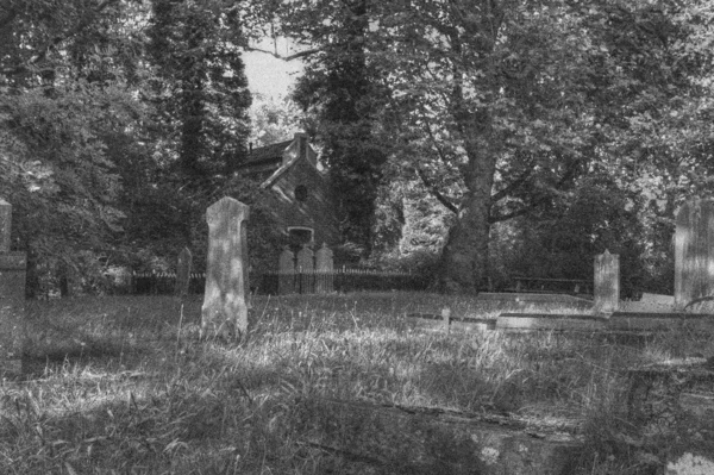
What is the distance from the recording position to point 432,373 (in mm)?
5914

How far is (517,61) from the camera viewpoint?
2053 centimetres

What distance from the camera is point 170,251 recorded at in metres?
27.5

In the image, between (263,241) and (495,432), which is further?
(263,241)

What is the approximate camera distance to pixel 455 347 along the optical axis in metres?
7.44

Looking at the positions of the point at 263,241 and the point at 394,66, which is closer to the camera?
the point at 394,66

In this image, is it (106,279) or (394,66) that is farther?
(394,66)

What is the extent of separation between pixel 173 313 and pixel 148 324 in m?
1.94

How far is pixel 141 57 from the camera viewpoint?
19.3 meters

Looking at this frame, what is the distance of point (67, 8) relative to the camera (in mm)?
16719

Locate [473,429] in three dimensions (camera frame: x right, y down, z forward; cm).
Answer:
(58, 96, 383)

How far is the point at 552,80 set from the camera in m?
20.4

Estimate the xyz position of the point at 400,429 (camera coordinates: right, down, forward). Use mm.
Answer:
(226, 998, 3992)

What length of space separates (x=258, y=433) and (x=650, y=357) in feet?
13.3

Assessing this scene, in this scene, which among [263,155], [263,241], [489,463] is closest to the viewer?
[489,463]

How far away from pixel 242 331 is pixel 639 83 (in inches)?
661

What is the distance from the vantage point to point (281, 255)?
95.3 ft

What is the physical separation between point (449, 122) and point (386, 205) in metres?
17.7

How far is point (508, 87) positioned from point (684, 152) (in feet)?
16.9

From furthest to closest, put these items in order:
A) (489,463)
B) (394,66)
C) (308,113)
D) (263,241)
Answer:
(308,113)
(263,241)
(394,66)
(489,463)

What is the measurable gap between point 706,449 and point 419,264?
90.1 ft

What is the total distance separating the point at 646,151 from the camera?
72.4 ft

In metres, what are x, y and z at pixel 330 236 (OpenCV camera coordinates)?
(-1.35, -0.06, 38.75)
